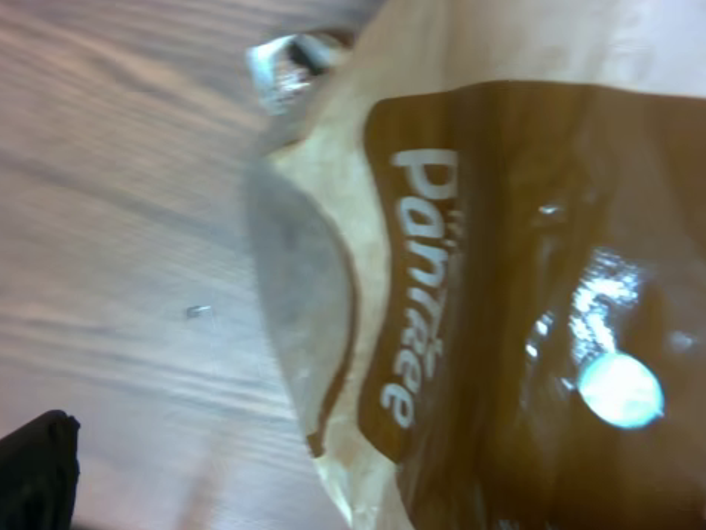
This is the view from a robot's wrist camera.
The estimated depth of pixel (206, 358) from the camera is 293 millimetres.
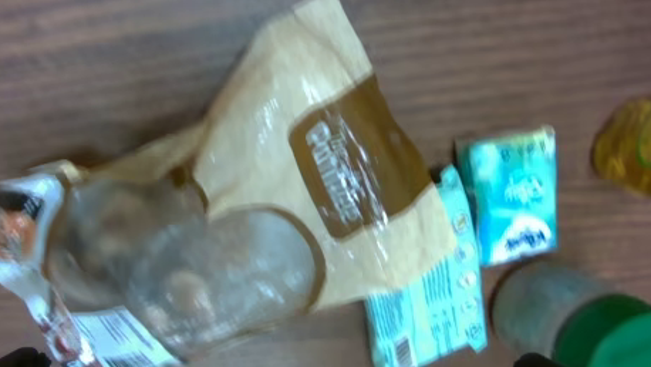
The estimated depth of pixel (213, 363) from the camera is 272 millimetres.
